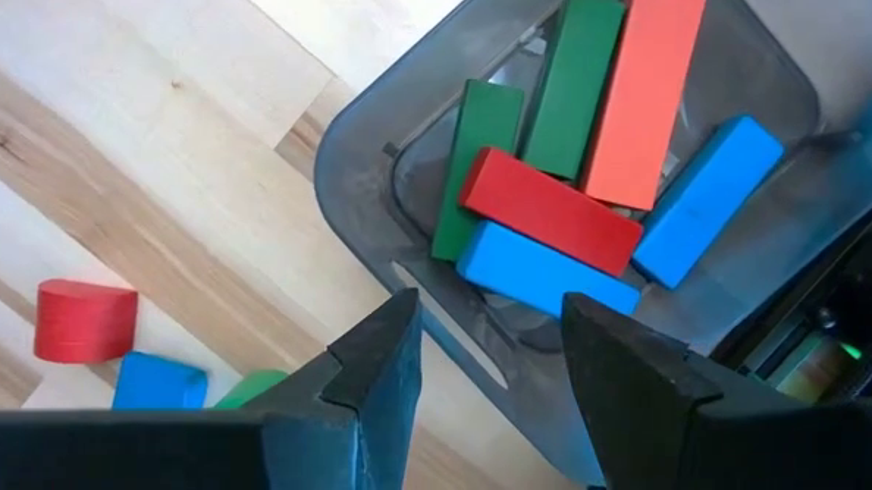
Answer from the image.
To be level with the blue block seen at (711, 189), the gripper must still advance 9.3 centimeters.
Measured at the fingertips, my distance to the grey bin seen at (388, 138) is 12.3 centimeters.
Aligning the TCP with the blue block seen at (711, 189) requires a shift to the right.
